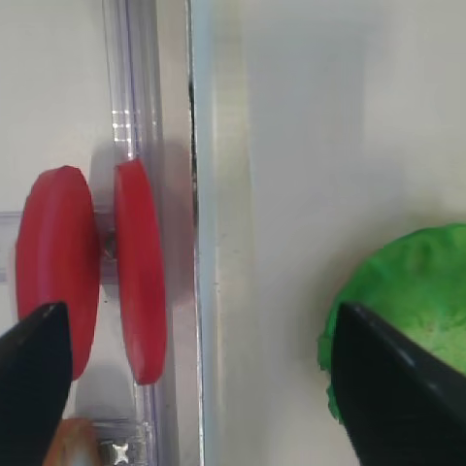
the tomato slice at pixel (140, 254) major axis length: 7.7 centimeters
